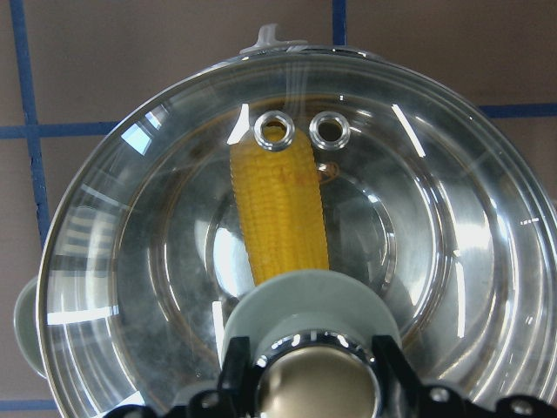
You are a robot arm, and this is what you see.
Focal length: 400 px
Is the surface at (198, 348) or is the surface at (542, 40) the farther one from the camera? Answer in a sentence.
Answer:
In this photo, of the surface at (198, 348) and the surface at (542, 40), the more distant one is the surface at (542, 40).
Find the depth of the long yellow corn cob at (280, 210). (in cm) Answer in a sentence.
Answer:
The distance from the camera to the long yellow corn cob at (280, 210) is 22.8 cm.
what is distance of the surface at (446, 214) to the camera
(in cm) Answer in a sentence.
Answer:
The estimated depth of the surface at (446, 214) from the camera is 24.7 cm.
Need to know if the surface at (363, 332) is further from the camera than the surface at (194, 80).
Answer:
Nope.
The surface at (336, 64) is how far from the camera (cm)? Answer in a sentence.
Answer:
The camera is separated from the surface at (336, 64) by 18.0 cm.
Depth to the surface at (225, 189), please. (in cm) Answer in a sentence.
Answer:
From where the picture was taken, the surface at (225, 189) is about 24.8 cm away.
